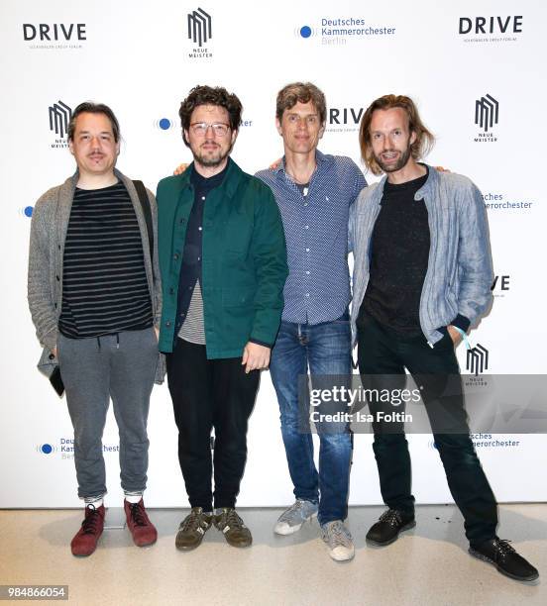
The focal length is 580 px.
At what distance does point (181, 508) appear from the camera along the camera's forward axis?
9.89 feet

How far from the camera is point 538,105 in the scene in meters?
2.79

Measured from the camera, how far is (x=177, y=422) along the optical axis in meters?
2.47

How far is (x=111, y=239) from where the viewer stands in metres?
2.33

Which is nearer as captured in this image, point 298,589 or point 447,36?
point 298,589

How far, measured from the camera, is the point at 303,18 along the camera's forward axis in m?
2.74

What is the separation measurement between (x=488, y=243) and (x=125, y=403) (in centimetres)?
167

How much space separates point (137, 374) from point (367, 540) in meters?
1.26

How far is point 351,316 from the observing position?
8.41 ft

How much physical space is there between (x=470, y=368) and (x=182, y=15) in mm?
2245

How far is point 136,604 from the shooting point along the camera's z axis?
2.18 meters

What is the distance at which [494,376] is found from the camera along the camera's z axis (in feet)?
9.71

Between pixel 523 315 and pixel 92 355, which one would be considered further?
pixel 523 315

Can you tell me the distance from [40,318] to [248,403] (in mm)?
933

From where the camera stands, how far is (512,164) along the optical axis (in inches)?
111

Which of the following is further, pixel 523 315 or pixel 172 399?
pixel 523 315

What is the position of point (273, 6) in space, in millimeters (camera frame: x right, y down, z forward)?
(2, -1407, 2730)

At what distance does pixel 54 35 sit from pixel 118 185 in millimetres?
948

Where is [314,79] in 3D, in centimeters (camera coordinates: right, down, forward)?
(20, -108, 279)

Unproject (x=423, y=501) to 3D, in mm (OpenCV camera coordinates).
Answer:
(785, 1039, 3014)

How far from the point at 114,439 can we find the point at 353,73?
2.20 metres
